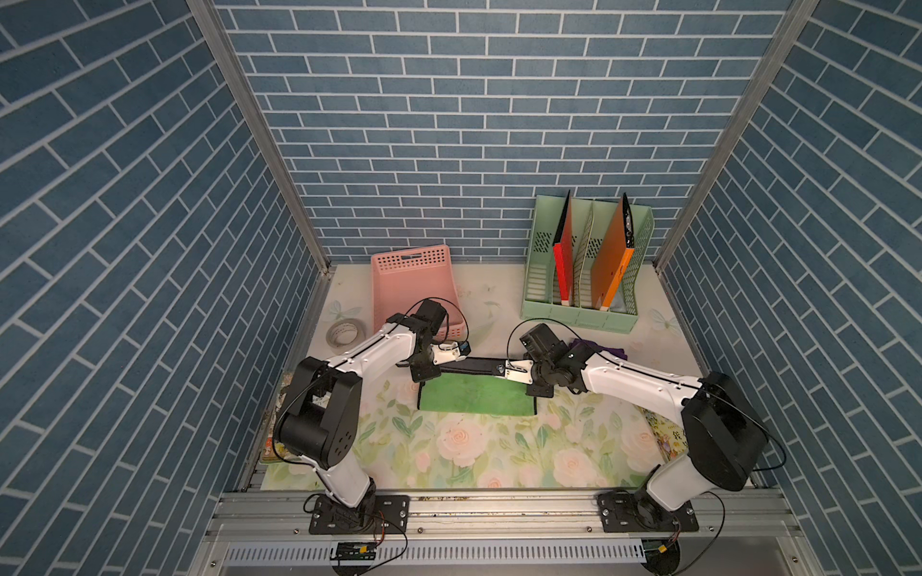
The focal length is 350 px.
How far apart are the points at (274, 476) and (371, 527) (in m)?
0.264
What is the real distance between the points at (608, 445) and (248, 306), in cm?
93.4
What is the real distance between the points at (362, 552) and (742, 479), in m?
0.704
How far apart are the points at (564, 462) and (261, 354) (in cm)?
80.1
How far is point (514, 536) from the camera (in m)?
0.723
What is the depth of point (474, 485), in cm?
79.0
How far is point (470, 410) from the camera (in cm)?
87.8
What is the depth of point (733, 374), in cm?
92.1
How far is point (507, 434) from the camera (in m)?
0.863
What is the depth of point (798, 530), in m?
0.743
